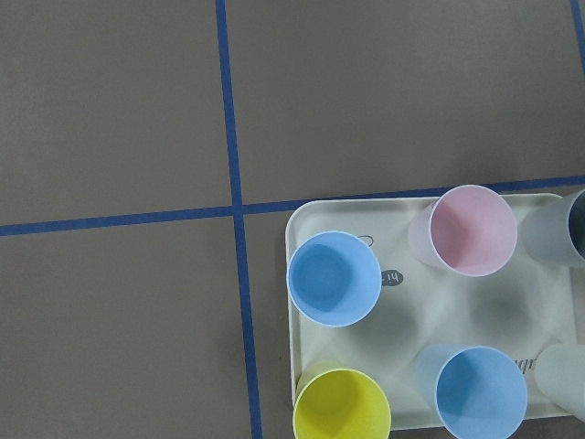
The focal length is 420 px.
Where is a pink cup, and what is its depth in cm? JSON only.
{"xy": [466, 233], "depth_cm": 40.9}
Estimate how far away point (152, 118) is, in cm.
42.7
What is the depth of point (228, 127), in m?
0.43
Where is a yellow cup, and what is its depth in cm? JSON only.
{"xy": [342, 404], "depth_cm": 39.9}
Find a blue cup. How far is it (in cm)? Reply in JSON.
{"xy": [334, 273], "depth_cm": 41.5}
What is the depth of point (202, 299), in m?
0.41
